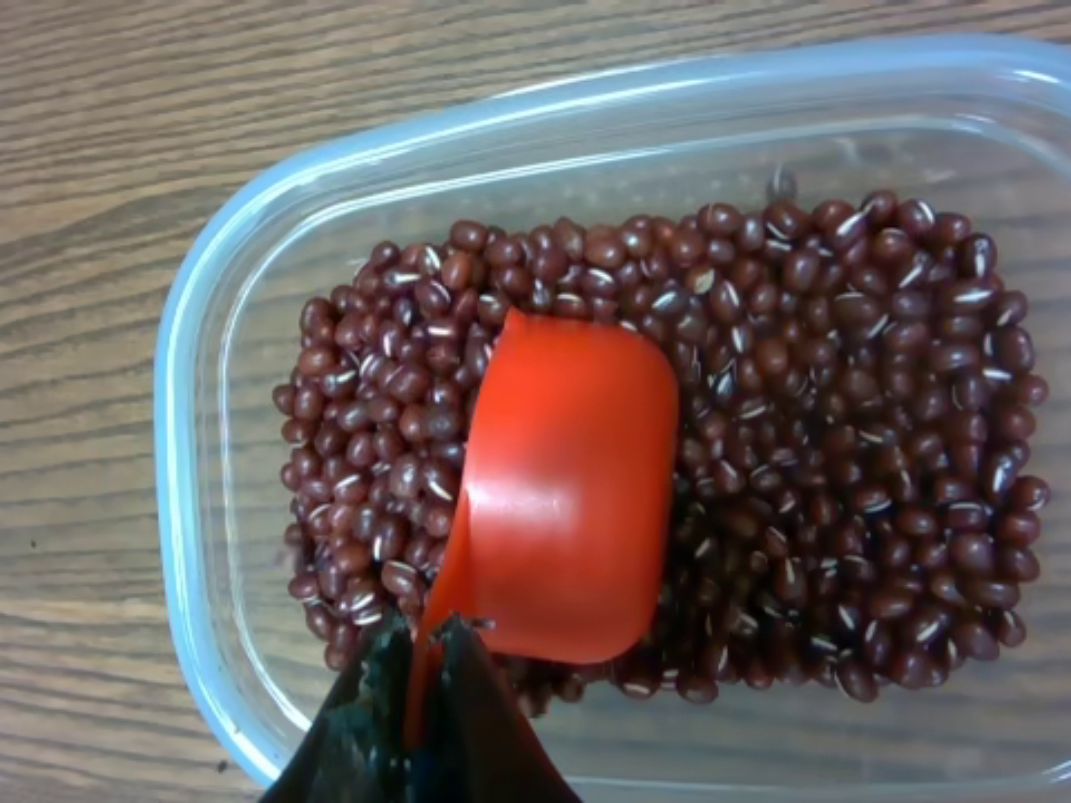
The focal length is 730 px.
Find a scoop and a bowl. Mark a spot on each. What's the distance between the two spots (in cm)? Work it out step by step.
Scoop: pixel (550, 572), depth ≈ 10.8 cm
Bowl: pixel (1002, 126), depth ≈ 15.7 cm
Difference across the image ≈ 13.7 cm
Depth difference = 15.7 − 10.8 = 4.9 cm
Distance = √(difference across the image² + depth difference²) = √(13.7² + 4.9²) = 14.5 cm
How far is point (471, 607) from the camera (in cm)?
10.9
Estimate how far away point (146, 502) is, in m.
0.210
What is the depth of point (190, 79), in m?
0.210
